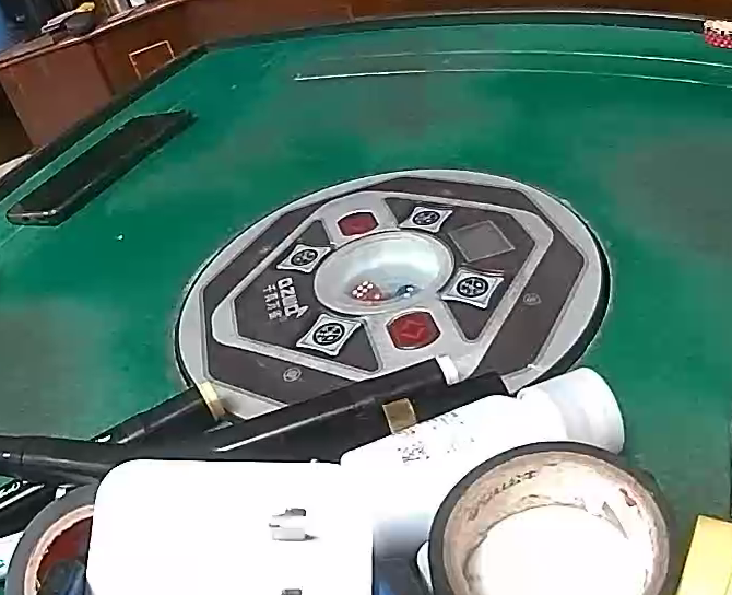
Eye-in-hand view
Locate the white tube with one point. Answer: (493, 429)
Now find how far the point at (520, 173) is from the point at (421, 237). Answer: 0.077 meters
